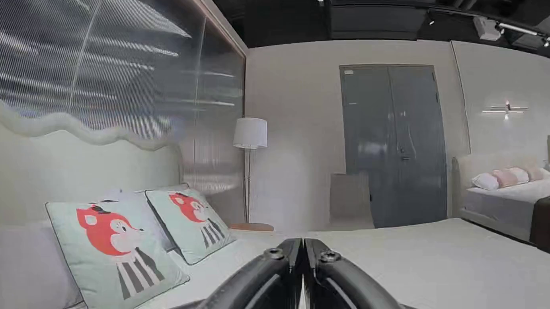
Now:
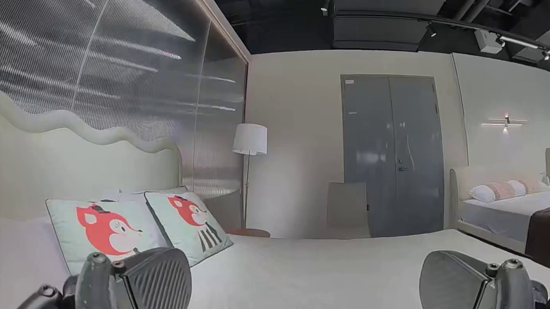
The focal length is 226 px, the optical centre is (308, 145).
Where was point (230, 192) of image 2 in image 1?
[232, 187]
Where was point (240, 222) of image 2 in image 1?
[243, 216]
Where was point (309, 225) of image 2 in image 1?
[313, 217]
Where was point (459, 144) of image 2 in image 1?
[461, 132]
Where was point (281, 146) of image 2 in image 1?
[282, 139]
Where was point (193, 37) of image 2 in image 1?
[189, 33]
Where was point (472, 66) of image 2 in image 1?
[471, 54]
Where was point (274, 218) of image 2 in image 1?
[277, 212]
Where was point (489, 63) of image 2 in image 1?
[489, 51]
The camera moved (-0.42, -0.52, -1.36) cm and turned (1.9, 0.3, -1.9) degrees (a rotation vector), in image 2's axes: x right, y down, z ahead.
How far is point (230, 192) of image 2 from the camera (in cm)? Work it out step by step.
Match in image 1: (232, 187)
Lens distortion: small
Corrected for the turn = (232, 187) rotated by (-1.9, -0.3, 1.9) degrees = (229, 192)
Shift in x = 229 - 230 = -1 px, too small to triangulate
Estimated depth ≈ 253.9 cm
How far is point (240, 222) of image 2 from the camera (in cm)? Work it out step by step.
Match in image 1: (243, 216)
Lens distortion: small
Corrected for the turn = (243, 216) rotated by (-1.9, -0.3, 1.9) degrees = (239, 222)
Shift in x = 239 - 240 = -1 px, too small to triangulate
Estimated depth ≈ 273.9 cm
